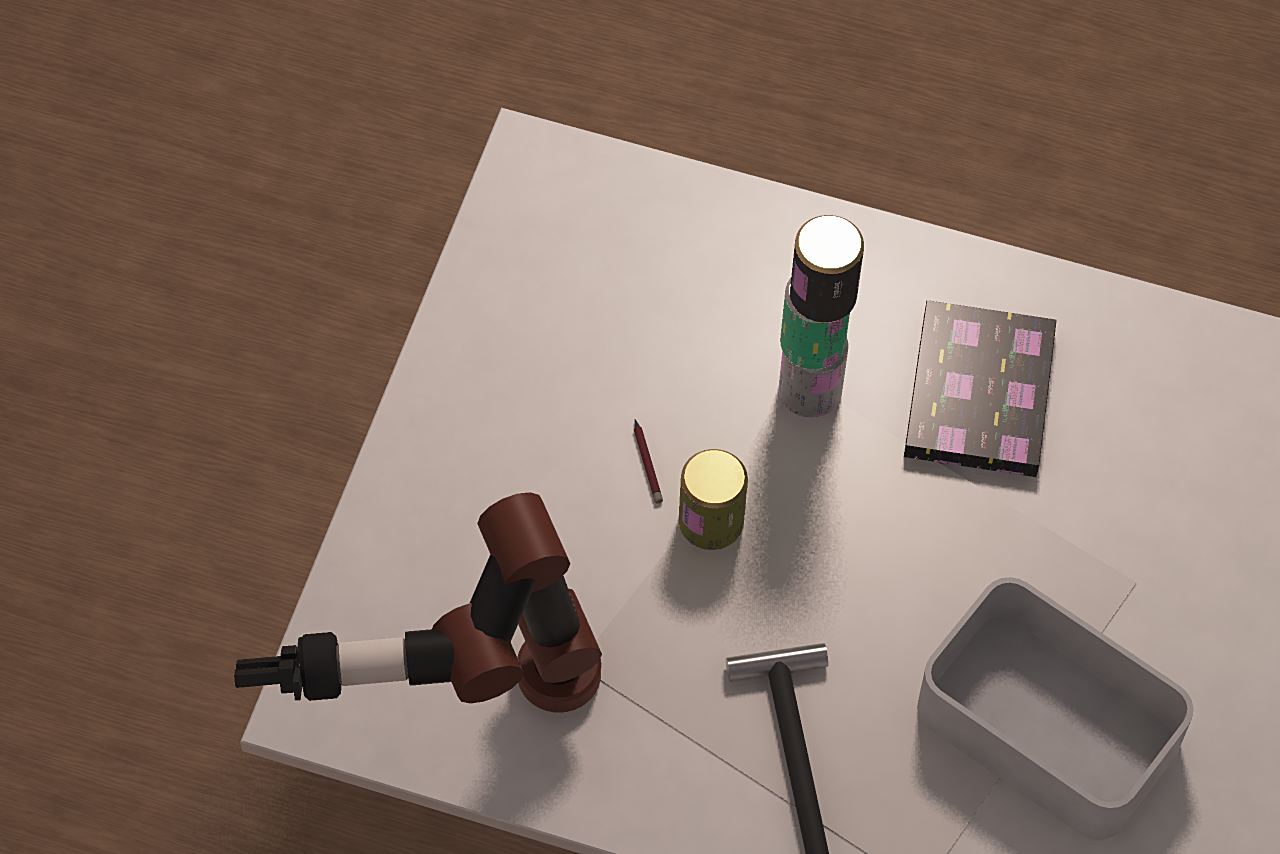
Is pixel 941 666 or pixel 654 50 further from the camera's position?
pixel 654 50

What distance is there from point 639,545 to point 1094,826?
1.967ft

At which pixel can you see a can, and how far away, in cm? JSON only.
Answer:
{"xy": [826, 268], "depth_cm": 332.0}

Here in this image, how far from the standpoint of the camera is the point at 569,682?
3.404 metres

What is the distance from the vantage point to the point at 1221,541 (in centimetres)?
354.0

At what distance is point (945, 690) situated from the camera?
11.287ft

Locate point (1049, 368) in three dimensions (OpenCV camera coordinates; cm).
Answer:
(47.4, -6.8, 361.3)

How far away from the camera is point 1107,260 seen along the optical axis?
4.833m

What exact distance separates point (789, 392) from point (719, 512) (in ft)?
0.685

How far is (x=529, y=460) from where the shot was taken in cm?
357.9

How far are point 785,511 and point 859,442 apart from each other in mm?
125

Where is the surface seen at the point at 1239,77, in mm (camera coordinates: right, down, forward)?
(961, -560, 5006)

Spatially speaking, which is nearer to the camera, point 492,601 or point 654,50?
point 492,601

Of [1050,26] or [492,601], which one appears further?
[1050,26]

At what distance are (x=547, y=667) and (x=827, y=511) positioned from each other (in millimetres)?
419

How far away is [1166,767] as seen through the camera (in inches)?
133.55

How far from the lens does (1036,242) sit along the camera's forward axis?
4.848 metres

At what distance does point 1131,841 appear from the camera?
3.362 meters
